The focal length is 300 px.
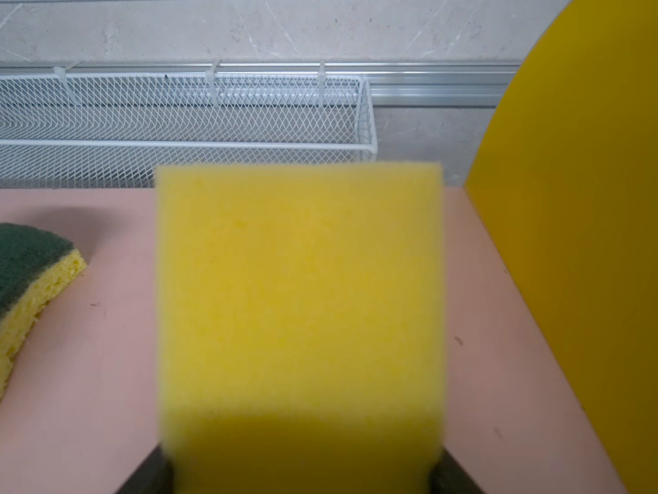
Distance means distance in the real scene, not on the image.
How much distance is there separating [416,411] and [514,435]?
7.2 cm

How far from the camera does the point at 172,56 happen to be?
0.980 feet

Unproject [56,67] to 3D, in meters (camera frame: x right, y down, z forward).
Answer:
(-0.265, -0.164, 0.273)

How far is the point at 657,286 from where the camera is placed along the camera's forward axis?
0.320ft

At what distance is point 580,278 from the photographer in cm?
12.3

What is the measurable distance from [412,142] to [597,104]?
0.25 meters

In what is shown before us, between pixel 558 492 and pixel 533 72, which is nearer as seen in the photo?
pixel 558 492

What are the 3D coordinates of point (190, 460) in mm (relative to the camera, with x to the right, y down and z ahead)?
(-29, 42, 60)

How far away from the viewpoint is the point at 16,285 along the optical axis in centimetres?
11.6

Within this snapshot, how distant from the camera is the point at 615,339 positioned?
0.359 ft

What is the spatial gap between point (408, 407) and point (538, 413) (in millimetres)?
84

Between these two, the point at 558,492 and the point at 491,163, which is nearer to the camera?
the point at 558,492

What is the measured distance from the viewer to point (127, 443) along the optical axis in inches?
3.93

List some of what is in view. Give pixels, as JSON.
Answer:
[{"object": "thick yellow sponge", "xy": [298, 310]}]

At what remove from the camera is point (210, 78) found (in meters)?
0.28

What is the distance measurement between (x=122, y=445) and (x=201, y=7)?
326mm

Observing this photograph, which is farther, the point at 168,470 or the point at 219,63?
the point at 219,63

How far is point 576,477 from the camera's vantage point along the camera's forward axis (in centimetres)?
10.5
